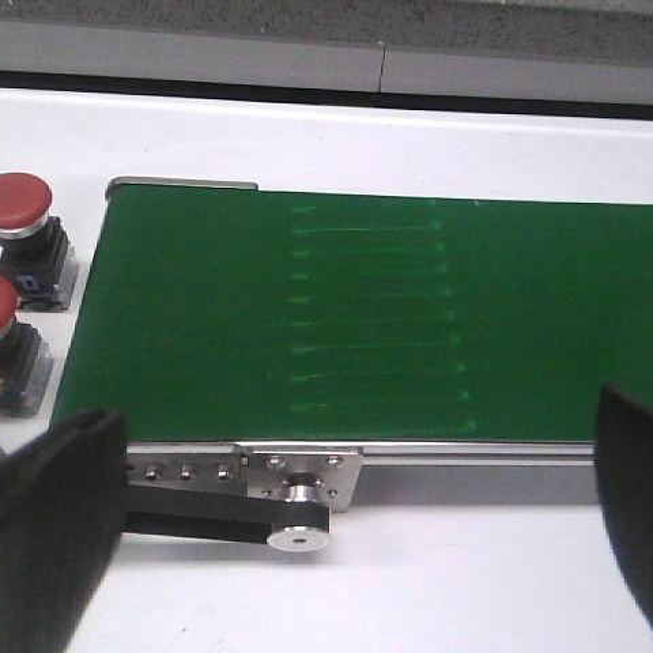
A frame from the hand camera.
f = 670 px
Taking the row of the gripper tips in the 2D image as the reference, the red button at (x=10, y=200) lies above it.
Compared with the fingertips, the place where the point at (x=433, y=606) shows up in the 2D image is lower.
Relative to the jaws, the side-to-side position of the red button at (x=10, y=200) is 17.3 cm to the left.
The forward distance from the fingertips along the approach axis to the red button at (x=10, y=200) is 24.2 cm.
